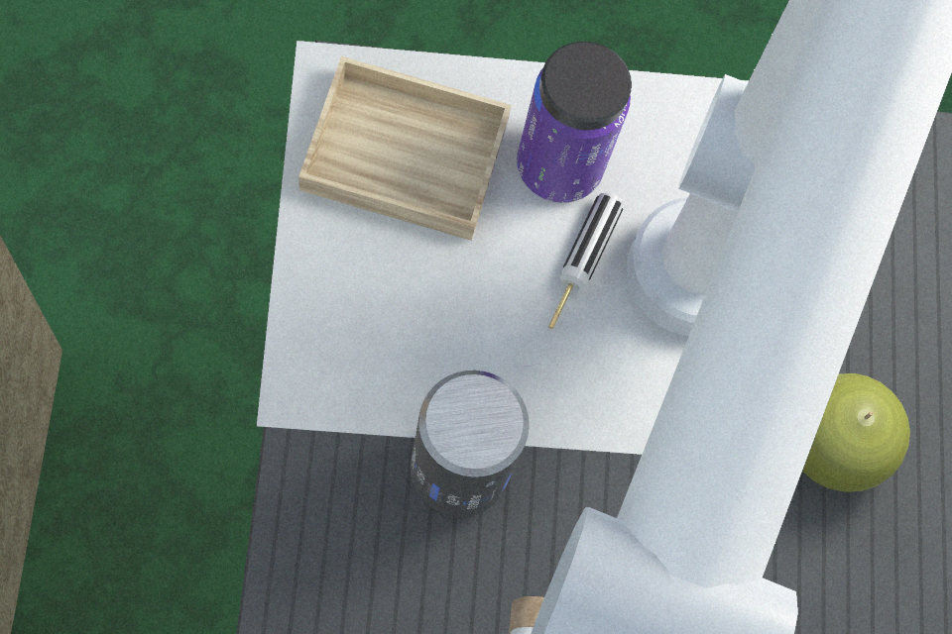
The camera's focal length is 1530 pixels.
does the can located at (467, 442) sit closer to the lens than the tray located at (405, 148) does
True or false?
True
Depth to the jar located at (573, 121), please. [centimetres] Number only.
97.8
Which is at less depth: the screwdriver located at (589, 246) or the surface at (758, 96)?
surface at (758, 96)
